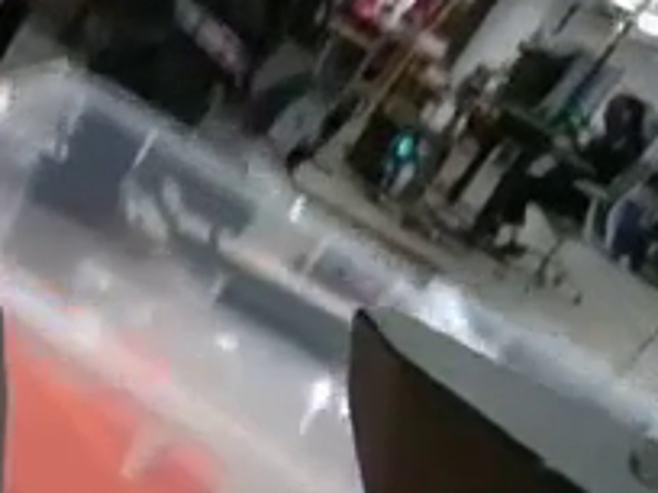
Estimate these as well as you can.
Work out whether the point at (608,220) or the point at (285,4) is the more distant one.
the point at (608,220)
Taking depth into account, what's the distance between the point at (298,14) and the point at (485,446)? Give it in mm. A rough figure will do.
536 mm
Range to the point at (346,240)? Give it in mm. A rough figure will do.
458 mm
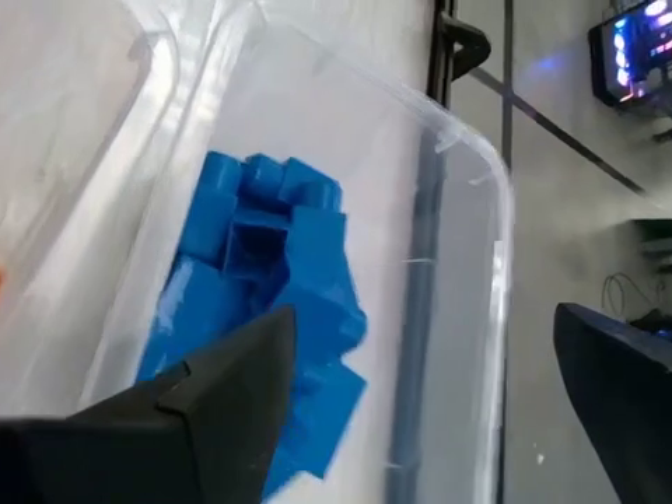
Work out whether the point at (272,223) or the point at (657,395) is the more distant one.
the point at (272,223)
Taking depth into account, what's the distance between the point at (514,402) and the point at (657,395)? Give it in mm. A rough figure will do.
1935 mm
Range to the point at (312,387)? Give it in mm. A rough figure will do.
250 mm
